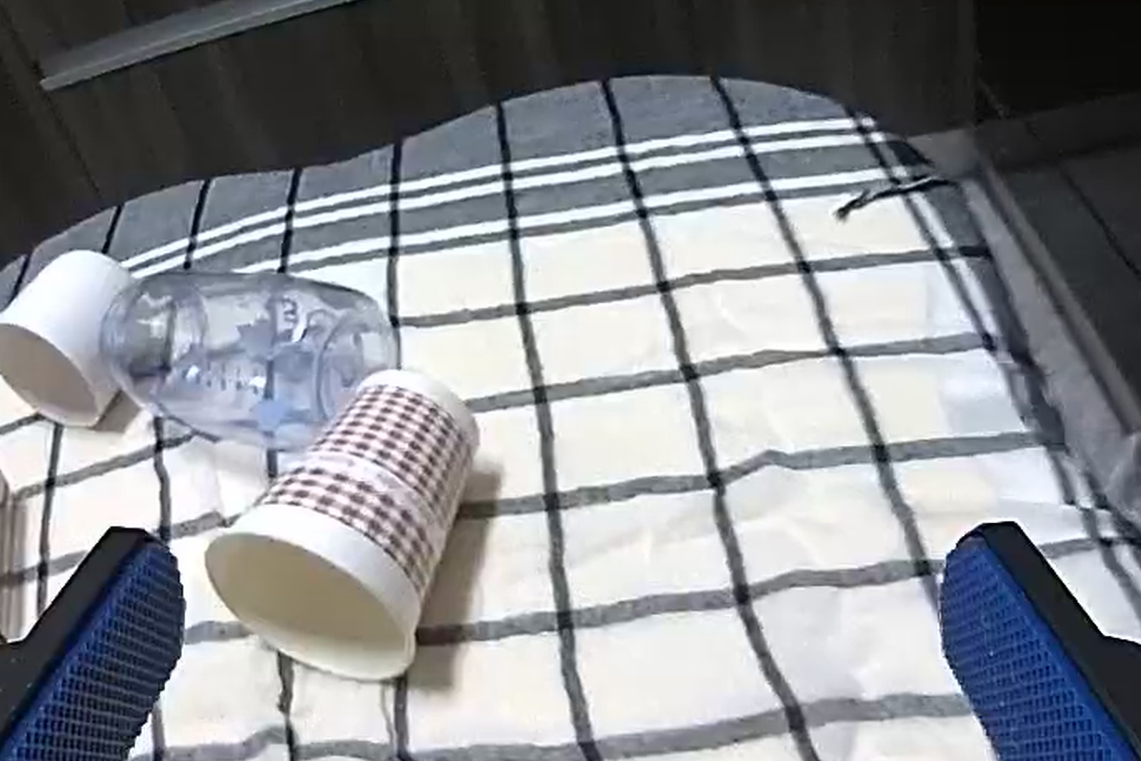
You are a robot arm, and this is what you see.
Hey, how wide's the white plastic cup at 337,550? 5.9 cm
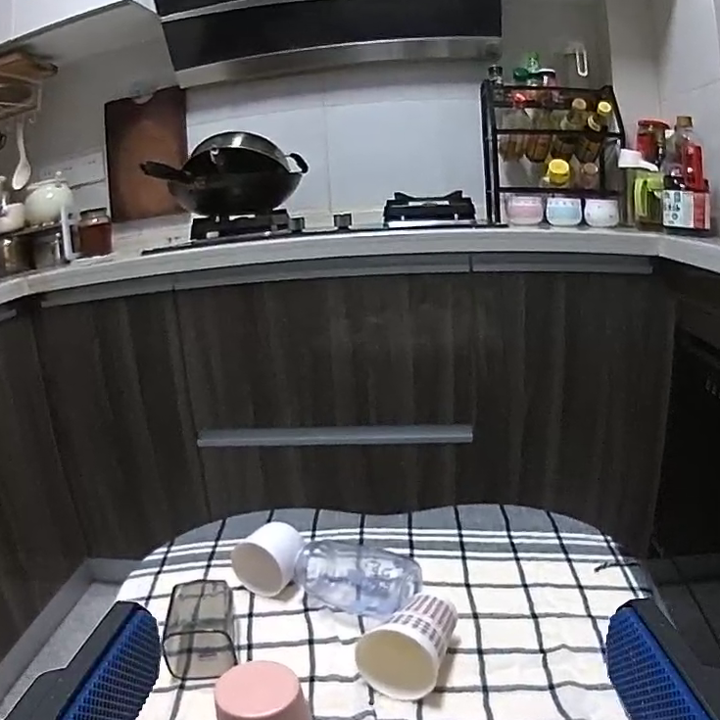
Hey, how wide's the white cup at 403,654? 6.7 cm
